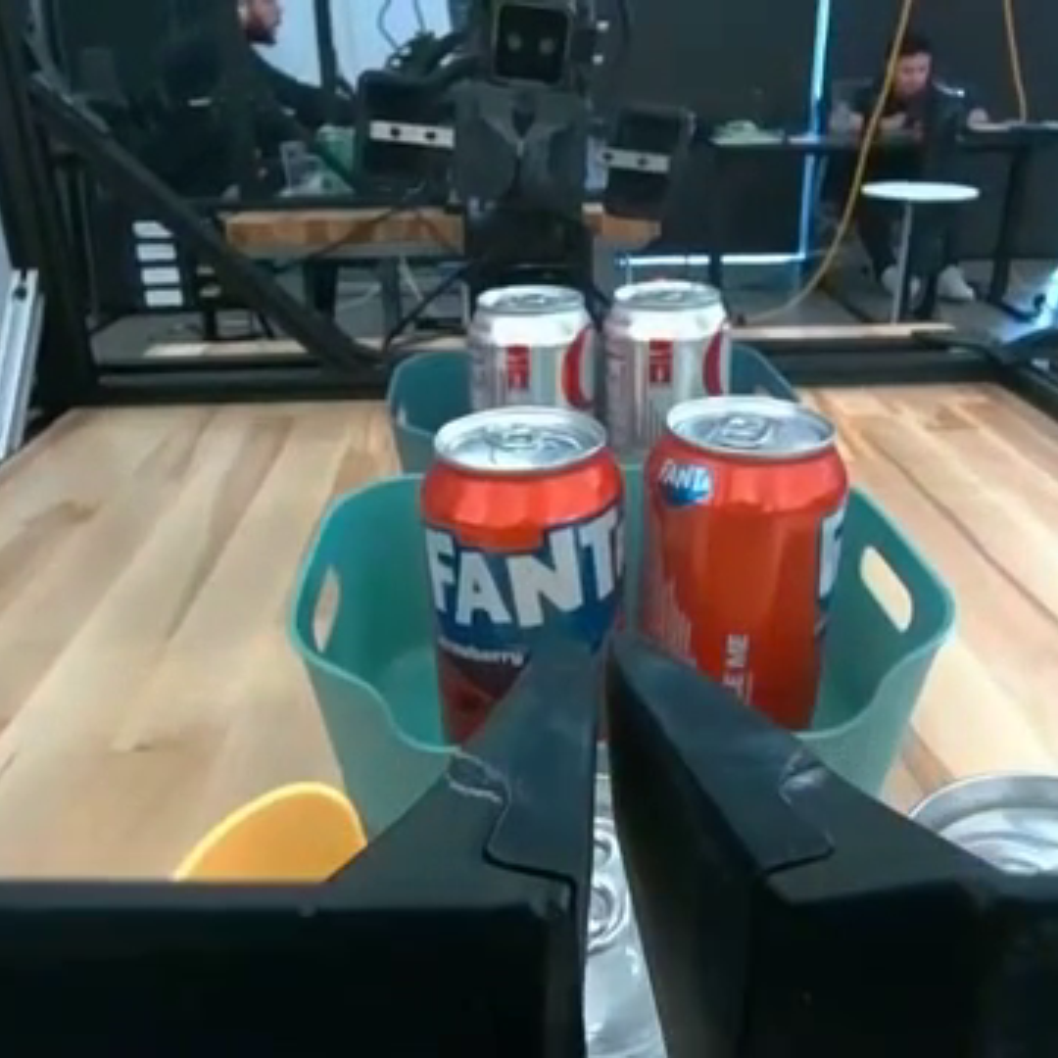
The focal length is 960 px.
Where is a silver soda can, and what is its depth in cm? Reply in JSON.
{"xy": [527, 336], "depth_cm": 46.9}
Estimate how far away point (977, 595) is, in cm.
45.6
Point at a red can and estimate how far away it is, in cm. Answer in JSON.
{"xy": [745, 471], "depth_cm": 29.0}
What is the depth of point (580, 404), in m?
0.491
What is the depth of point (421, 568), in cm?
40.5
